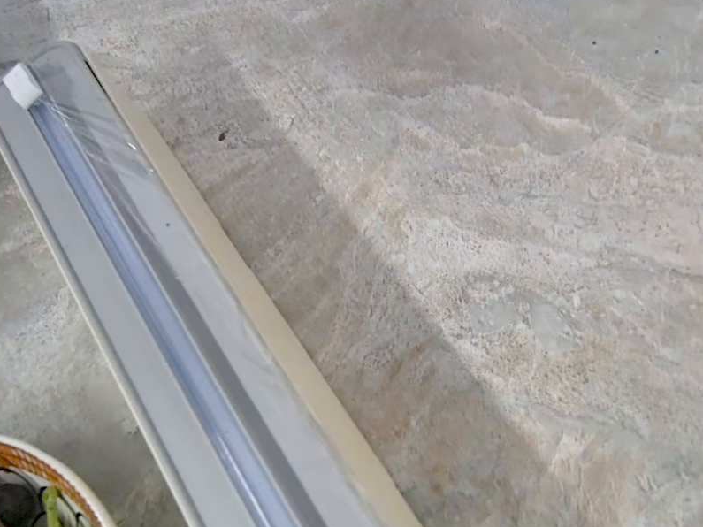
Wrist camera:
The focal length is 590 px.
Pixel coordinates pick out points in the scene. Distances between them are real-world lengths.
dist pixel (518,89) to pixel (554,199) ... 6 centimeters
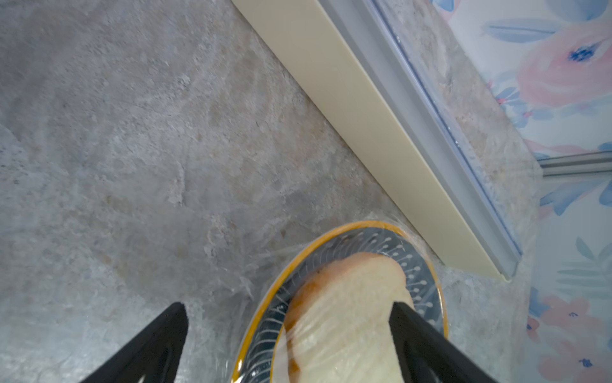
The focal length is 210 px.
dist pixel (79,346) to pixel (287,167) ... 16 centimeters
